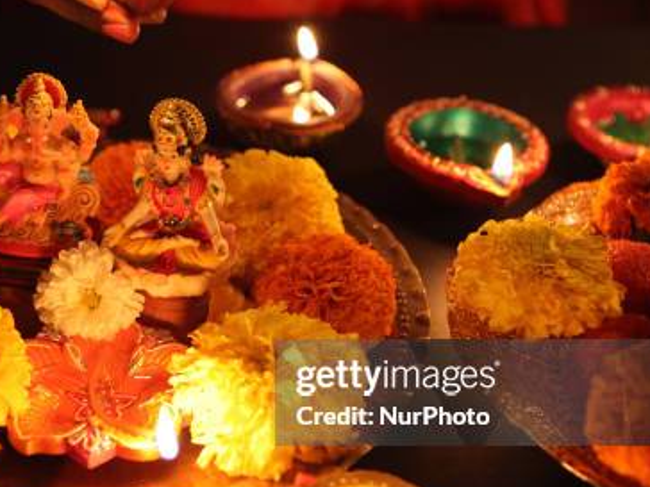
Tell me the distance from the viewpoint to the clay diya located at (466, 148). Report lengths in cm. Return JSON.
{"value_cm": 71.1}
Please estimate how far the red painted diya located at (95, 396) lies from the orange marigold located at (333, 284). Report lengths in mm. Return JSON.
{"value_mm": 98}
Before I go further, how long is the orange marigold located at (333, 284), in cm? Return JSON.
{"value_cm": 5.1}
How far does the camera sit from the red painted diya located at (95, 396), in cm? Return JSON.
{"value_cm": 55.9}
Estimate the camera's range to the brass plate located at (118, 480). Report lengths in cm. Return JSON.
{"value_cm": 54.4}
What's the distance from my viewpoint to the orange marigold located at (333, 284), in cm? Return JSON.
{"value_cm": 57.2}
